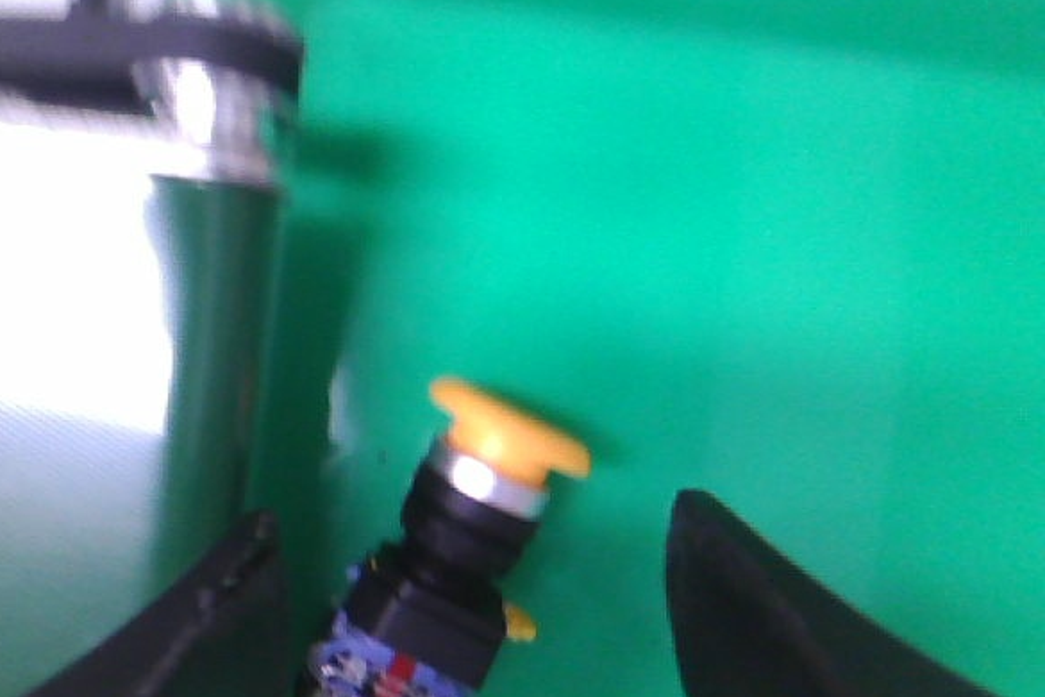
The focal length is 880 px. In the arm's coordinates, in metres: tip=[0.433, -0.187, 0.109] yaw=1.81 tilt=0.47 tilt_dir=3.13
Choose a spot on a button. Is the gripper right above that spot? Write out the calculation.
Button: pixel (447, 592)
Going straight down, the gripper lands at: (450, 514)
Error right in the image ≈ -0.001 m
Error up in the image ≈ -0.016 m
Image right, in the arm's axes = (cos(yaw), sin(yaw)) = (cos(1.81), sin(1.81)) = (-0.237, 0.972)
Image up, in the arm's axes = (-sin(yaw), cos(yaw)) = (-0.972, -0.237)
Move = error right * image right + error up * image up = -0.001 * (-0.237, 0.972) + (-0.016) * (-0.972, -0.237) = (0.016, 0.003) m
New position = tip + move = (0.433, -0.187) + (0.016, 0.003) = (0.449, -0.184) m
Distance to move = sqrt(0.016^2 + 0.003^2) = 0.016 m
Lined up (within 0.02 m)? 0.016 < 0.02, so yes
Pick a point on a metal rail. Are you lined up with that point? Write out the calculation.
Metal rail: pixel (220, 115)
Going straight down, the gripper lands at: (450, 514)
Error right in the image ≈ -0.039 m
Error up in the image ≈ 0.070 m
Image right, in the arm's axes = (cos(yaw), sin(yaw)) = (cos(1.81), sin(1.81)) = (-0.237, 0.972)
Image up, in the arm's axes = (-sin(yaw), cos(yaw)) = (-0.972, -0.237)
Move = error right * image right + error up * image up = -0.039 * (-0.237, 0.972) + 0.070 * (-0.972, -0.237) = (-0.059, -0.054) m
New position = tip + move = (0.433, -0.187) + (-0.059, -0.054) = (0.374, -0.241) m
Distance to move = sqrt((-0.059)^2 + (-0.054)^2) = 0.080 m
Lined up (within 0.02 m)? 0.080 >= 0.02, so no
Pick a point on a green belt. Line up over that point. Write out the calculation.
Green belt: pixel (706, 190)
Going straight down, the gripper lands at: (450, 514)
Error right in the image ≈ 0.067 m
Error up in the image ≈ 0.074 m
Image right, in the arm's axes = (cos(yaw), sin(yaw)) = (cos(1.81), sin(1.81)) = (-0.237, 0.972)
Image up, in the arm's axes = (-sin(yaw), cos(yaw)) = (-0.972, -0.237)
Move = error right * image right + error up * image up = 0.067 * (-0.237, 0.972) + 0.074 * (-0.972, -0.237) = (-0.088, 0.048) m
New position = tip + move = (0.433, -0.187) + (-0.088, 0.048) = (0.345, -0.139) m
Distance to move = sqrt((-0.088)^2 + 0.048^2) = 0.100 m
Lined up to begin with (within 0.02 m)? 0.100 >= 0.02, so no
